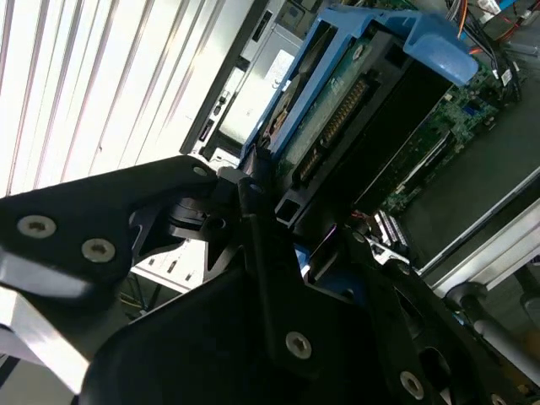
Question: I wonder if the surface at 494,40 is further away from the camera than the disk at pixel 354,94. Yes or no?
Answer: yes

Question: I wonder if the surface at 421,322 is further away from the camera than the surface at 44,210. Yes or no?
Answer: yes

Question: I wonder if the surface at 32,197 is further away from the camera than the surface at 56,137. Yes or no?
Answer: no

